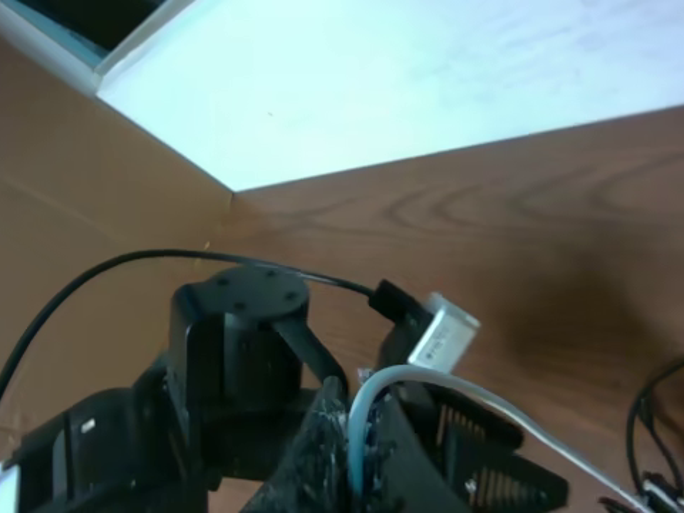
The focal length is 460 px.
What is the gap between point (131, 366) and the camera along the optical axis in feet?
3.072

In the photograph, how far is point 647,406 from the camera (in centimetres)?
38.2

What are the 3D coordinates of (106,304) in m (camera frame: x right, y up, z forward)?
(-0.459, -0.093, 0.897)

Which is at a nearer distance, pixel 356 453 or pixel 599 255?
pixel 356 453

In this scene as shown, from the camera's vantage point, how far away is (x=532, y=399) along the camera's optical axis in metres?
0.445

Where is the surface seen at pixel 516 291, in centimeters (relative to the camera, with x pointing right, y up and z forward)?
(19.3, -3.9, 50.9)

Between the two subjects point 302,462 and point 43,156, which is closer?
point 302,462

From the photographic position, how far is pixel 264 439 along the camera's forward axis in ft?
0.824

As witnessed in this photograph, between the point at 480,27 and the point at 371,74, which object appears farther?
the point at 371,74

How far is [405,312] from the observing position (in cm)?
27.3

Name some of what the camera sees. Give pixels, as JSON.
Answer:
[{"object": "white cable", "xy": [441, 376]}]

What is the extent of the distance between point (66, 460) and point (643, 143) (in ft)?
1.888

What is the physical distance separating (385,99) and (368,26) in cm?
11.4

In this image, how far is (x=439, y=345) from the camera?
25.2cm

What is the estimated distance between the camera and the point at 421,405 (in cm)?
26.7

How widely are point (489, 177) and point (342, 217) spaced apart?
259 millimetres

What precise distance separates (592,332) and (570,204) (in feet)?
0.503

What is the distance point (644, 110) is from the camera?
0.507 meters
